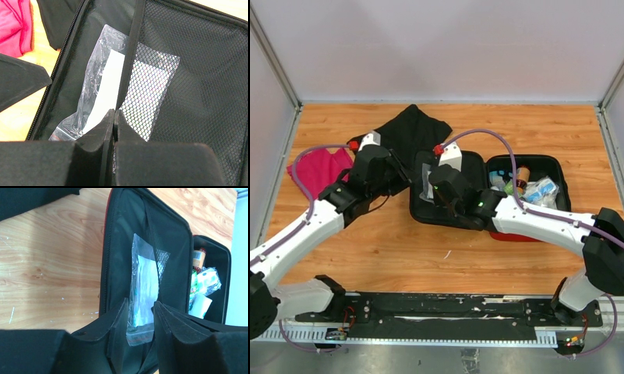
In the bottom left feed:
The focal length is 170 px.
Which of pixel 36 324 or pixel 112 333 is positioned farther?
pixel 36 324

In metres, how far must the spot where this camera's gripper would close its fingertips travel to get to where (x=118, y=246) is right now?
0.070

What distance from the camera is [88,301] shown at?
316mm

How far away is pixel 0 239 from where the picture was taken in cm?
24.0

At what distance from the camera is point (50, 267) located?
10.91 inches

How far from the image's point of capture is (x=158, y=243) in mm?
246

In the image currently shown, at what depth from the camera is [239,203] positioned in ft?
2.298

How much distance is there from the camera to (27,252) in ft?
0.848

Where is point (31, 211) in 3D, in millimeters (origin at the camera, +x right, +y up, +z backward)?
(-134, 102, -258)

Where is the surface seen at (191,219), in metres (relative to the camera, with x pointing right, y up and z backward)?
(0.205, 0.185, -0.486)

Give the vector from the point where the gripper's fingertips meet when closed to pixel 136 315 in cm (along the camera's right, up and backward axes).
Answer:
(0.2, -2.3, -6.2)

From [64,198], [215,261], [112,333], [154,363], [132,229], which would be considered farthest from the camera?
[215,261]

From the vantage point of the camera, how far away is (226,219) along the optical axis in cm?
61.8

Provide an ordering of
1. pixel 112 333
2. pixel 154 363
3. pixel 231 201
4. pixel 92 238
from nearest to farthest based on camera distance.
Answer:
pixel 112 333, pixel 154 363, pixel 92 238, pixel 231 201

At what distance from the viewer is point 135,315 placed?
0.683 feet

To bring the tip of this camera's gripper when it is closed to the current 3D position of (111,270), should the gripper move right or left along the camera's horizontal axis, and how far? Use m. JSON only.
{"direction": "left", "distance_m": 0.028}

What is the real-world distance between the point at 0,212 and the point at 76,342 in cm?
25.3

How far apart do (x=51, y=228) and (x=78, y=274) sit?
8.4 cm

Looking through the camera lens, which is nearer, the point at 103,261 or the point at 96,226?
the point at 103,261

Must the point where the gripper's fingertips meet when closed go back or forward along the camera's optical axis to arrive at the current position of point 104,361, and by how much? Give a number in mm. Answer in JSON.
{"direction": "back", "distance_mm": 92}

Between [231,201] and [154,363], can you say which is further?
[231,201]

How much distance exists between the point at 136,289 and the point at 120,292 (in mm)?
29

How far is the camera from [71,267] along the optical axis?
11.60 inches

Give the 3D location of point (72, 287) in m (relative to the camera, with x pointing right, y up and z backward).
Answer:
(-0.089, -0.010, -0.298)

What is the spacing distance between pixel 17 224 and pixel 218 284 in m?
0.498

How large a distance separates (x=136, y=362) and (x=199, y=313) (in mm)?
303

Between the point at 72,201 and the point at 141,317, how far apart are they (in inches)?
8.74
